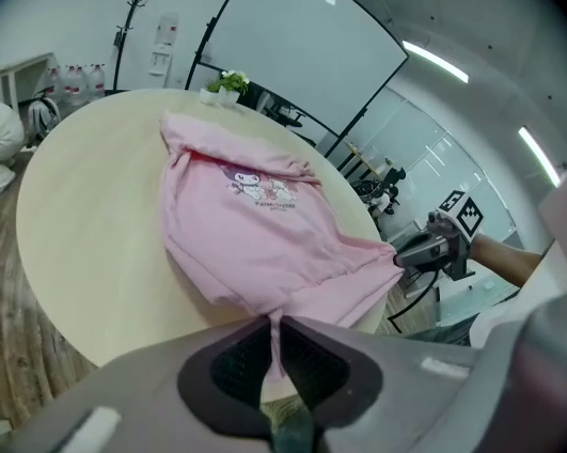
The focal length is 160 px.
Camera distance of the point at (235, 211)?
Maybe 207 millimetres.
What depth does the camera see the point at (189, 141) at?
That's 233 millimetres.
the camera and the point at (180, 277) more than 62 millimetres apart?
Yep.
Please report the distance between the lens and the point at (134, 172).
It's roughly 171 millimetres from the lens.
